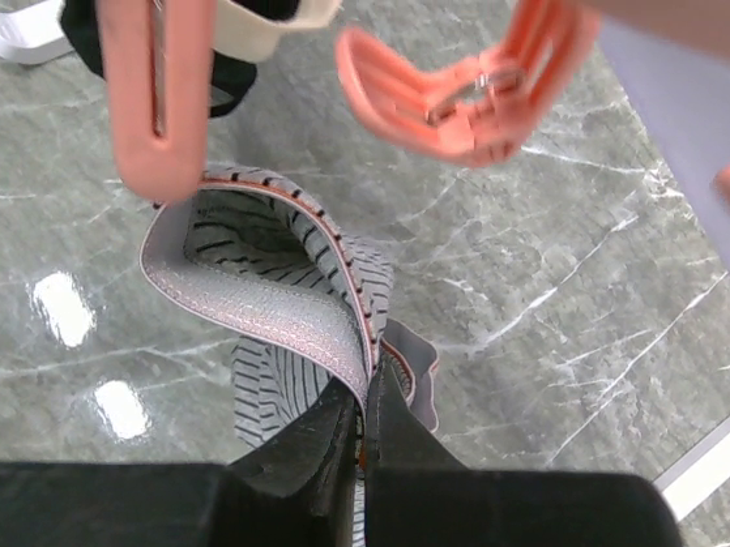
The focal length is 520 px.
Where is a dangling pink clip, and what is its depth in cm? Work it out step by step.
Location: (156, 46)
Endpoints: (109, 101), (208, 101)
Size in the image = 208 - 109 = 99 px
Physical size ~ 1.4 cm
Depth = focal length * physical size / size in the image = 520 * 1.4 / 99 = 7.4 cm
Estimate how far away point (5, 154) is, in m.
0.38
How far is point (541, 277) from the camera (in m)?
0.45
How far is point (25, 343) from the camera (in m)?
0.37
